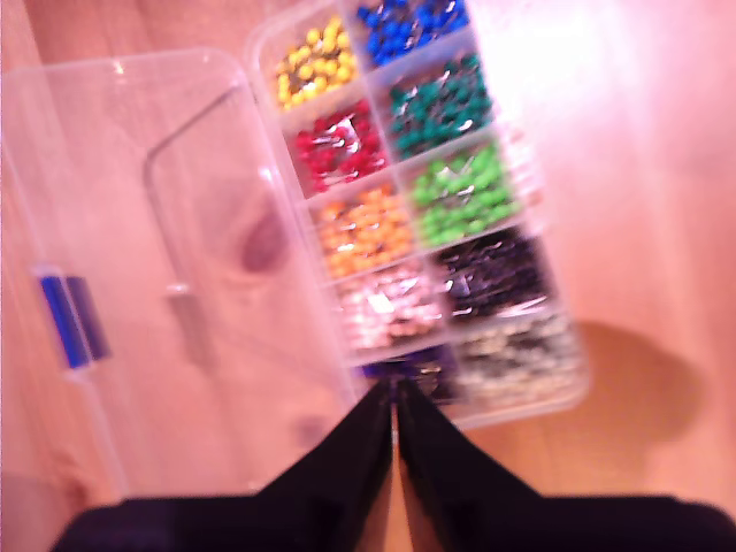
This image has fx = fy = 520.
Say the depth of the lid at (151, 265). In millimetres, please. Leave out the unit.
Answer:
191
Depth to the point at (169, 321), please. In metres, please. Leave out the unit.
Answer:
0.192
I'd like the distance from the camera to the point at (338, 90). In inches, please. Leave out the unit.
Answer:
5.8
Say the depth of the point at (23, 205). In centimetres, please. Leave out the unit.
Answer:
20.5
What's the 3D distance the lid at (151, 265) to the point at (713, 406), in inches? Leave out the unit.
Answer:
7.3
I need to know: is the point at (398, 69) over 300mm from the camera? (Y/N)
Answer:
N
